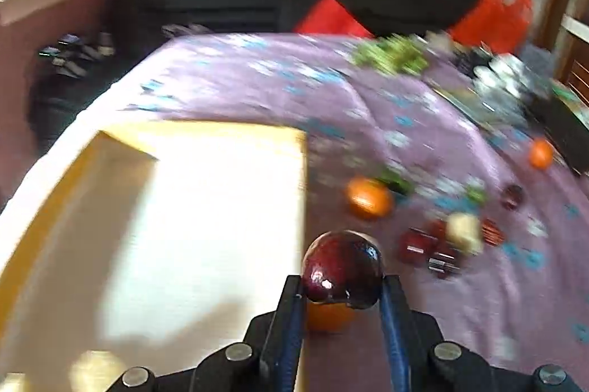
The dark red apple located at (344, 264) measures 2.7 centimetres across.
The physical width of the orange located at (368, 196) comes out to 3.9 centimetres.
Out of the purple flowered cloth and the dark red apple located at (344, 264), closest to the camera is the dark red apple.
